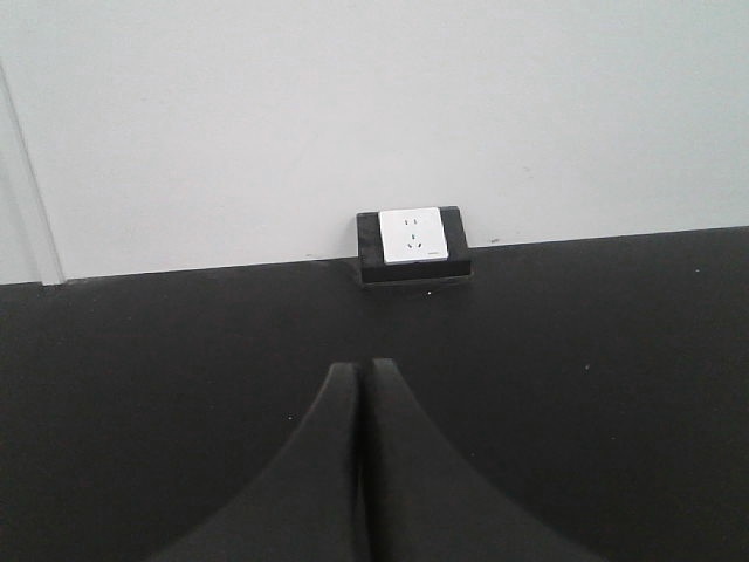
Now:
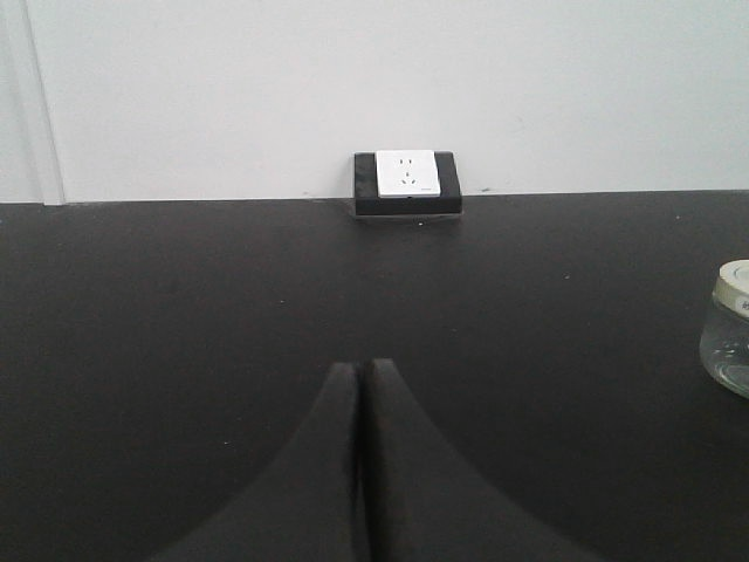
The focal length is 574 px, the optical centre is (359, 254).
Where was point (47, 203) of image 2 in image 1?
[45, 282]
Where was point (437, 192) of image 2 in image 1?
[444, 255]
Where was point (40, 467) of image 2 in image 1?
out of view
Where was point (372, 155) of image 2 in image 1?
[376, 215]
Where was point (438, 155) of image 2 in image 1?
[443, 211]
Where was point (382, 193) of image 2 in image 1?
[387, 260]
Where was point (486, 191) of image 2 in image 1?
[495, 242]
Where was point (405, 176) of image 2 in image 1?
[411, 239]
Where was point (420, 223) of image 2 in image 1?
[429, 291]
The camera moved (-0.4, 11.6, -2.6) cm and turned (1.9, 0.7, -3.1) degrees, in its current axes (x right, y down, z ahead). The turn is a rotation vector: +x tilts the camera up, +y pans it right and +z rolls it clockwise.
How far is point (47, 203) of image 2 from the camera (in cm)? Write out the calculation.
Match in image 1: (45, 282)
Lens distortion: small
Without the rotation = (45, 282) rotated by (-1.9, -0.7, 3.1) degrees = (34, 284)
Disparity in y = 284 − 203 = 81 px
Pixels from centre = 284 − 254 = 30 px
Depth = (focal length × move down − pixels from centre × move ahead) / disparity = (574 × 11.6 − 30 × (-2.6)) / 81 = (6658.4 − (-78)) / 81 = 6736.4 / 81 = 83.2 cm
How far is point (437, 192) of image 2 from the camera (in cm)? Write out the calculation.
Match in image 1: (444, 255)
Lens distortion: small
Without the rotation = (444, 255) rotated by (-1.9, -0.7, 3.1) degrees = (436, 278)
Disparity in y = 278 − 192 = 86 px
Pixels from centre = 278 − 254 = 24 px
Depth = (focal length × move down − pixels from centre × move ahead) / disparity = (574 × 11.6 − 24 × (-2.6)) / 86 = (6658.4 − (-62.4)) / 86 = 6720.8 / 86 = 78.1 cm
